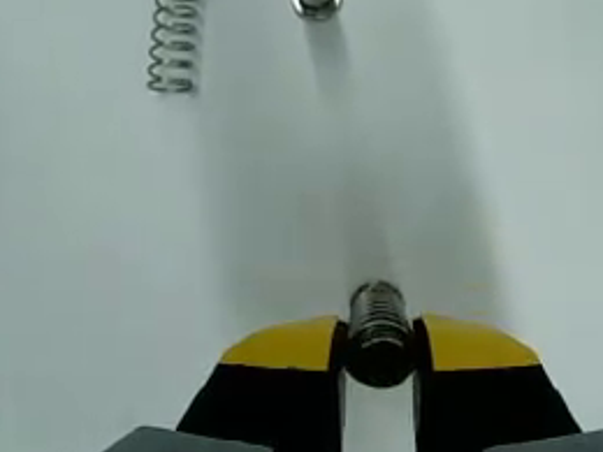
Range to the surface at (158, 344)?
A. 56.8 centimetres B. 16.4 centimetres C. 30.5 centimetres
B
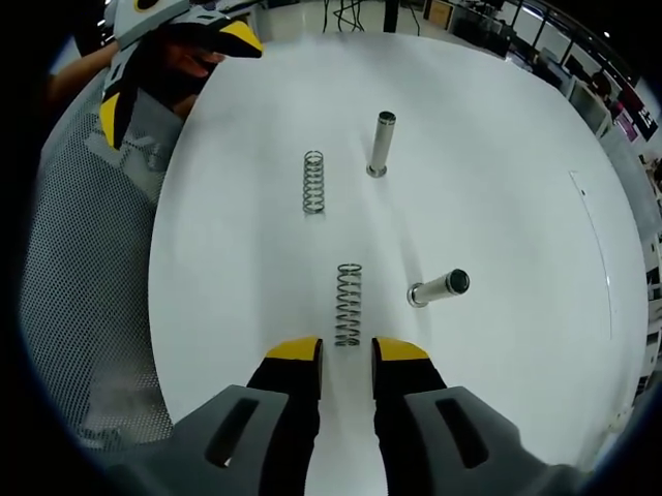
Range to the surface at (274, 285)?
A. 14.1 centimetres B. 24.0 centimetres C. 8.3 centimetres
A
